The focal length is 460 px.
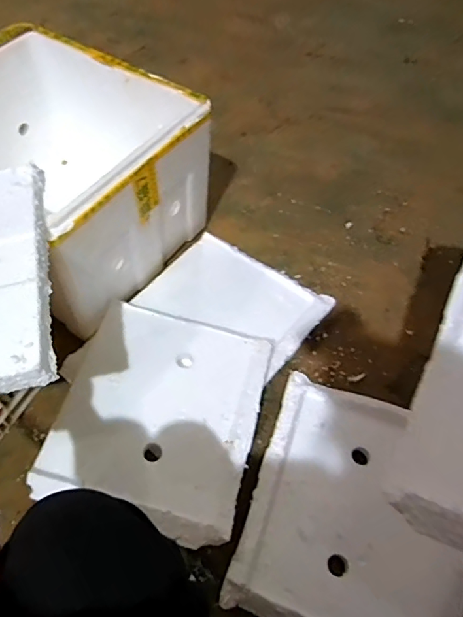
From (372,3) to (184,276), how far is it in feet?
4.38

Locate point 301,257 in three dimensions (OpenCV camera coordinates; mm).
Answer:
(147, -109, 1044)

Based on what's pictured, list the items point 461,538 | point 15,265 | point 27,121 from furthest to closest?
point 27,121, point 15,265, point 461,538

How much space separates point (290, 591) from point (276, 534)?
73 mm

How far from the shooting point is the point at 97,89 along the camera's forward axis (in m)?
1.09

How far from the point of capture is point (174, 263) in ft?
3.19

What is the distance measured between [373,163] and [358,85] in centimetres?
41.6

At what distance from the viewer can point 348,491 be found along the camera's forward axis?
74.3cm

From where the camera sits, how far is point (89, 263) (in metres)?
0.74

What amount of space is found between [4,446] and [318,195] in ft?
2.98

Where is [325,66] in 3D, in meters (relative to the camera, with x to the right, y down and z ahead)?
(0.290, -0.769, 1.558)

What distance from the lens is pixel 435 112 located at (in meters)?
1.54

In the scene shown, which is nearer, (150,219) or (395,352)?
(150,219)

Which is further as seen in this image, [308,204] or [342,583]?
[308,204]

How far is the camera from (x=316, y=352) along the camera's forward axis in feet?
3.00

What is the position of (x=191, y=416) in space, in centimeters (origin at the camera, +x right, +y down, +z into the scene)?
(-6.7, 17.7, 75.1)

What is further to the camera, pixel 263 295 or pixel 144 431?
pixel 263 295

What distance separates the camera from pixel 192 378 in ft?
2.60

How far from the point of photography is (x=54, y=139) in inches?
42.74

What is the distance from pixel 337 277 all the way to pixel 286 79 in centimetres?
84.8

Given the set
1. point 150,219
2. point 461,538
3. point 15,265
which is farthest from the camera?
point 150,219

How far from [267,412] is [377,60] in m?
1.36

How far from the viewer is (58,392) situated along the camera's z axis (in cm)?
82.3
